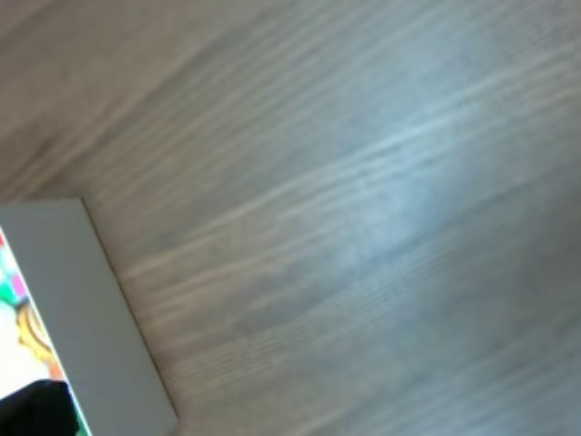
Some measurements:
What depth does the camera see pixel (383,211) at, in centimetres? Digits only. 39.9
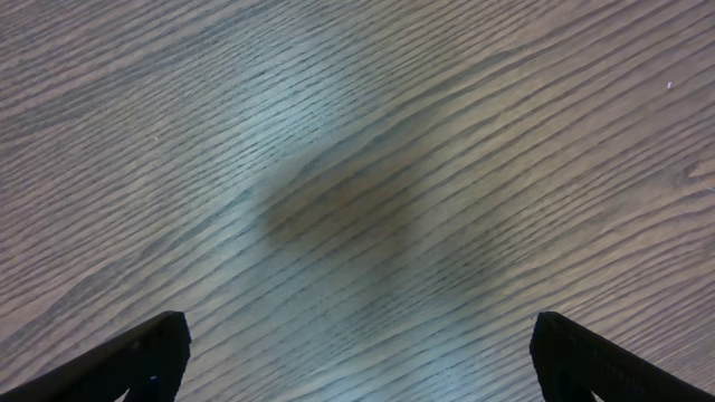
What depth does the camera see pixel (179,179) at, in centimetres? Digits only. 20.5
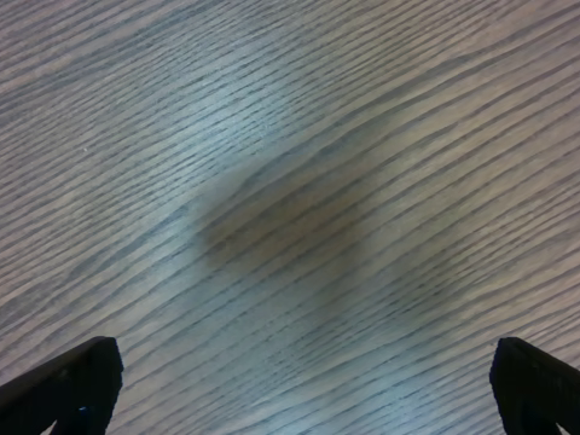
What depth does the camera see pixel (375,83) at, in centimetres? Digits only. 20.4
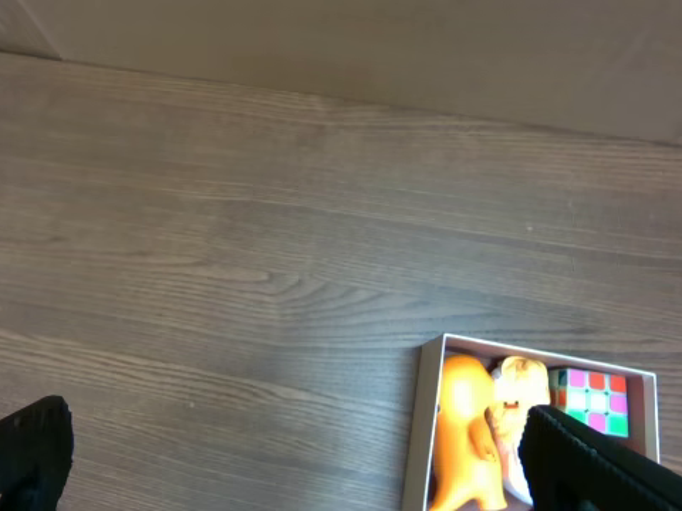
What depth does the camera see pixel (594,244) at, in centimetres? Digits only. 57.5
